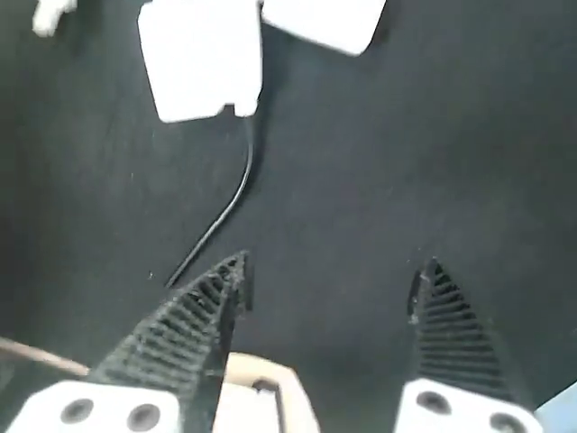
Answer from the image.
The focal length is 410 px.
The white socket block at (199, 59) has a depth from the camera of 18 centimetres.
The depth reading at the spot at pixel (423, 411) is 7 centimetres.
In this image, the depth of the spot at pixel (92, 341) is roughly 26 centimetres.
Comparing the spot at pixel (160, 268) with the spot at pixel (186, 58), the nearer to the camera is the spot at pixel (186, 58).
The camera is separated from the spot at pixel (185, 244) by 24 centimetres.
